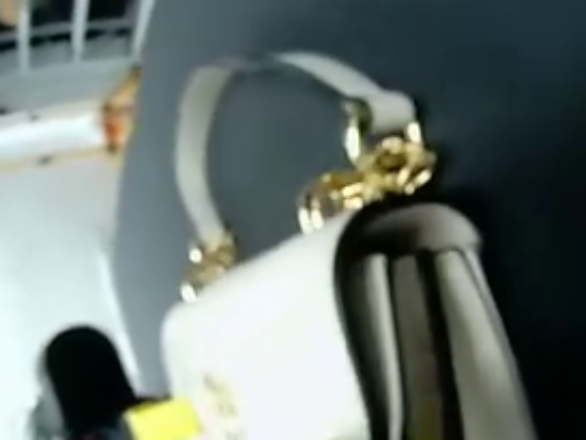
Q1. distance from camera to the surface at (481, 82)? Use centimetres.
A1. approx. 10.2 cm

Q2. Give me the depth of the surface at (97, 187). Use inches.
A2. approx. 117.7 in

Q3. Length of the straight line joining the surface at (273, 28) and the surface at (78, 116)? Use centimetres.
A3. approx. 339.8 cm

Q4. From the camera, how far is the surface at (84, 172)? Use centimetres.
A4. approx. 299.3 cm

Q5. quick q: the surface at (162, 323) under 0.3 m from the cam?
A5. no

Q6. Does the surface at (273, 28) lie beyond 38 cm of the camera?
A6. no

